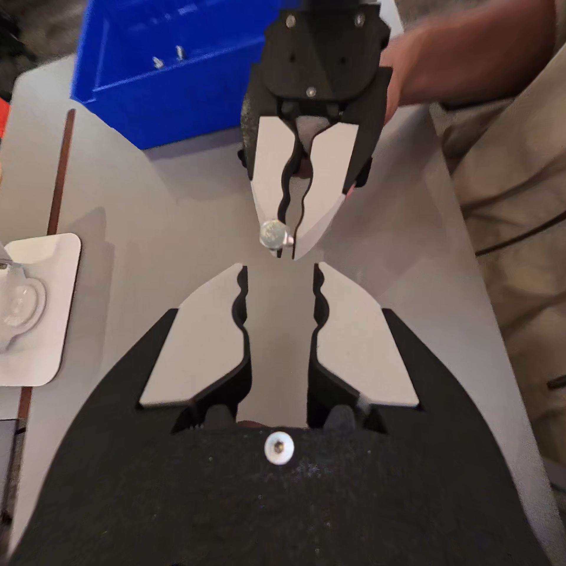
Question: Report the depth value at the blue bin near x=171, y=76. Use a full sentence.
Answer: Measured from the camera, the blue bin near x=171, y=76 is 275 millimetres away.

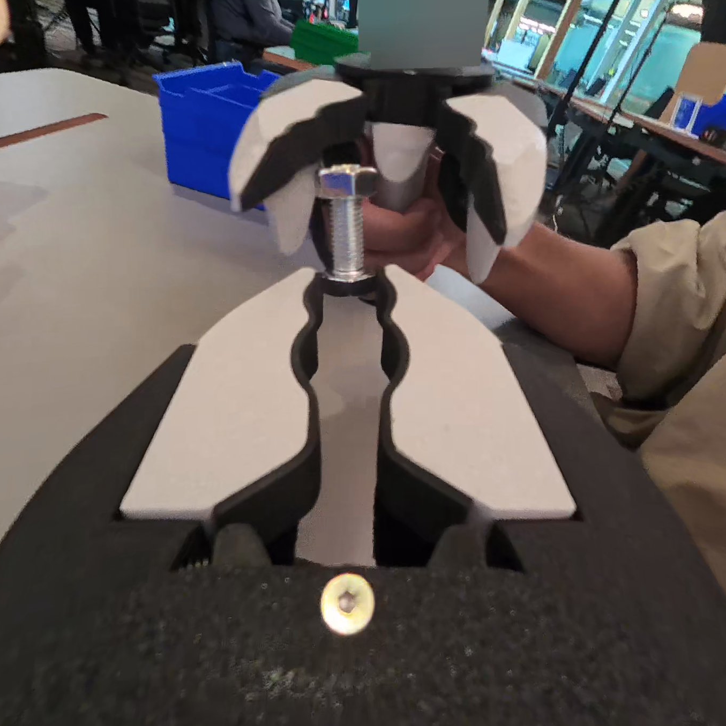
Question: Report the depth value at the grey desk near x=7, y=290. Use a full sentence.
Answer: Measured from the camera, the grey desk near x=7, y=290 is 266 millimetres away.

